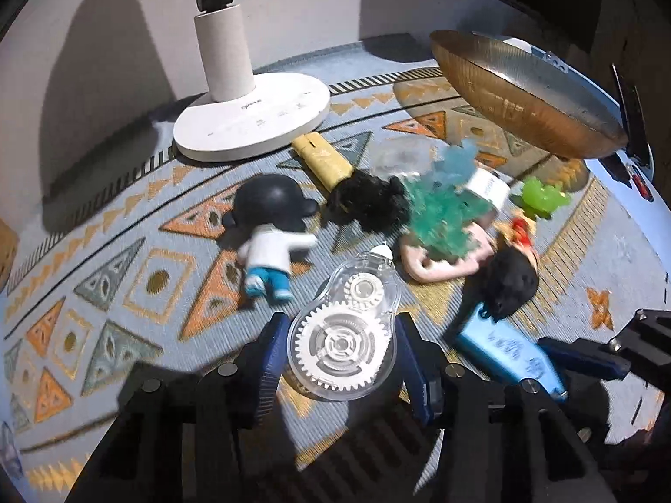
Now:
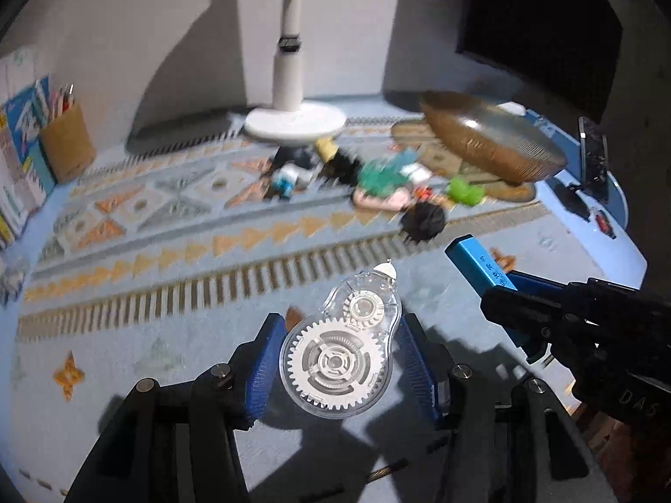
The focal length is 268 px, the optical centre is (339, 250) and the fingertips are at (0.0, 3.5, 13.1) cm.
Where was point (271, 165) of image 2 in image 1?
[231, 216]
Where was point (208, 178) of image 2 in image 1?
[139, 271]
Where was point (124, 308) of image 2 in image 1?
out of view
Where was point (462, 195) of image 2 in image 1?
[542, 205]
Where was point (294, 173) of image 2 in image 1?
[281, 247]
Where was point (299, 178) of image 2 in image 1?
[292, 249]
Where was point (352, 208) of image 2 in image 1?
[406, 287]
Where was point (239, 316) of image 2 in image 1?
out of view
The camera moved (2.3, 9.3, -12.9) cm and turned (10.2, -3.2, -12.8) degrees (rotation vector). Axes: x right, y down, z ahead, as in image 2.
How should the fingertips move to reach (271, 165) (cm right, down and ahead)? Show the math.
Same point in image 1: (231, 216)
Lens distortion: small
With the camera's turn undone = (231, 216) rotated by (-10.2, 3.2, 12.8) degrees = (254, 243)
Parallax in y = 243 - 165 = 78 px
Pixels from centre = 243 - 250 = -7 px
Depth = (focal length * move down - pixels from centre * move ahead) / parallax = (268 * 9.3 - (-7) * (-12.9)) / 78 = (2492.4 - 90.3) / 78 = 2402.1 / 78 = 30.8 cm
Right of the camera ~ -8.3 cm
Down from the camera ~ -10.4 cm
From the fingertips = (right, down, depth) - fingertips = (-8.3, -10.4, 30.8) - (0.0, 3.5, 13.1) = (-8.3, -13.9, 17.7) cm
Between the fingers? no
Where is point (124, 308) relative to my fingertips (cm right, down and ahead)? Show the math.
Same point in image 1: out of view, so can't triangulate
Depth ~ 15.7 cm
Right of the camera ~ -17.0 cm
Down from the camera ~ 4.6 cm
From the fingertips = (right, down, depth) - fingertips = (-17.0, 4.6, 15.7) - (0.0, 3.5, 13.1) = (-17.0, 1.1, 2.6) cm
Between the fingers? no
